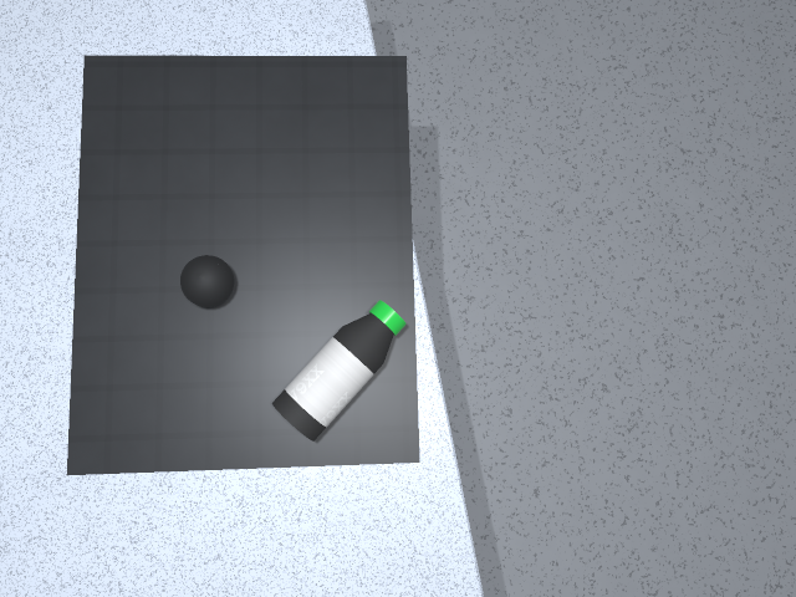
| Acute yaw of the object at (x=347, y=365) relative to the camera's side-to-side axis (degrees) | 48 |
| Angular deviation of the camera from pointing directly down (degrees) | 9 |
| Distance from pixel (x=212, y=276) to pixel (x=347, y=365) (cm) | 13 |
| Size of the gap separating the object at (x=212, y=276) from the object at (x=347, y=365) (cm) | 9 |
